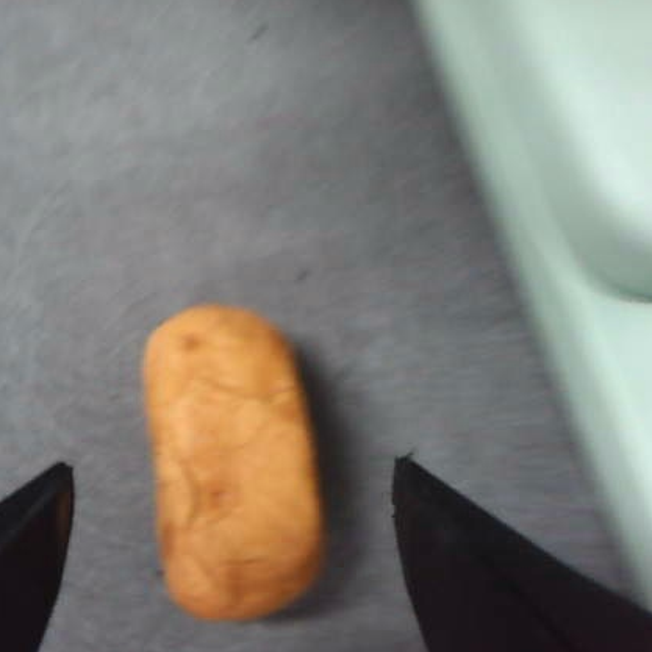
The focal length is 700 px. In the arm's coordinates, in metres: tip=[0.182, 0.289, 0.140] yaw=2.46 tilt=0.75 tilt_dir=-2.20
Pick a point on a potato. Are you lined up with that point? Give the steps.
Potato: at (235, 454)
Spot straight below the gripper: (245, 523)
Offset right in the image ≈ -0.003 m
Offset up in the image ≈ 0.018 m
Image right, in the arm's axes = (cos(yaw), sin(yaw)) = (cos(2.46), sin(2.46)) = (-0.777, 0.630)
Image up, in the arm's axes = (-sin(yaw), cos(yaw)) = (-0.630, -0.777)
Move = offset right × image right + offset up × image up = -0.003 × (-0.777, 0.630) + 0.018 × (-0.630, -0.777) = (-0.009, -0.016) m
New position = tip + move = (0.182, 0.289) + (-0.009, -0.016) = (0.173, 0.273) m
Length of the move = √((-0.009)² + (-0.016)²) = 0.018 m
Lined up (within 0.02 m)? 0.018 < 0.02, so yes
